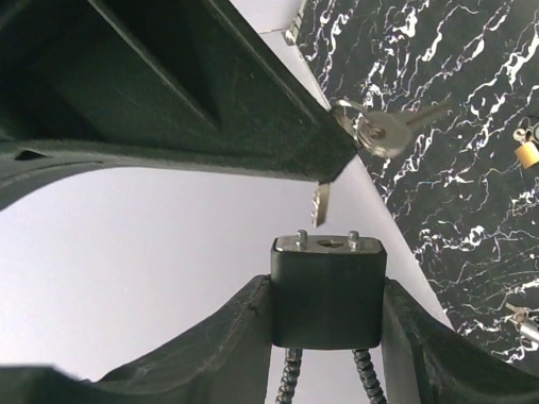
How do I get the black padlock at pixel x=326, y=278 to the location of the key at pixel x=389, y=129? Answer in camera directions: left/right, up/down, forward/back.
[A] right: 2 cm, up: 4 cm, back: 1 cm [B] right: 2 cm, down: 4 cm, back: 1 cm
A
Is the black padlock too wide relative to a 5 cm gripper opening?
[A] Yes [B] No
B
